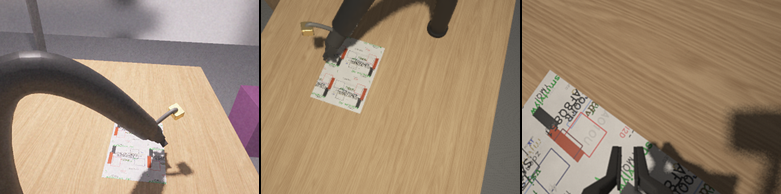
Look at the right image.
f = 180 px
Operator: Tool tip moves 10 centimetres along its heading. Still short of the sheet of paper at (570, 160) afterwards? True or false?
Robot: false
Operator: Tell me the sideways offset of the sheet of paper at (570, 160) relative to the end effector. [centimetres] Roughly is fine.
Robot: left 6 centimetres
